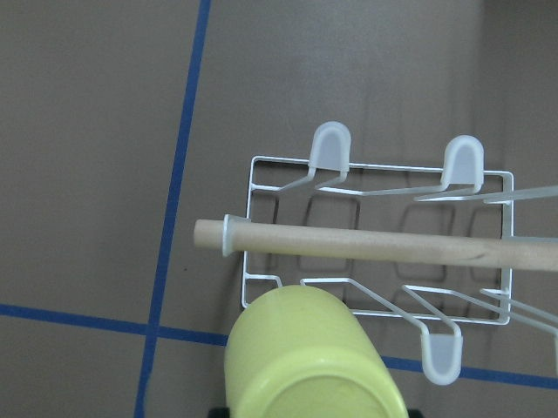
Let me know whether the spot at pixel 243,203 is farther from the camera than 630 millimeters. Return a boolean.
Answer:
false
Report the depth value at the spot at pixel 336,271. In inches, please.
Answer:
14.0
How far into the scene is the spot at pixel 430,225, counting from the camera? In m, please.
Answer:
0.359
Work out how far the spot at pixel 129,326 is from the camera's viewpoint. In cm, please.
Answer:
35.5
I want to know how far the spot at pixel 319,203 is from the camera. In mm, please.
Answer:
360
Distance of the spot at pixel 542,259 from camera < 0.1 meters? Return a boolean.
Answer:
false
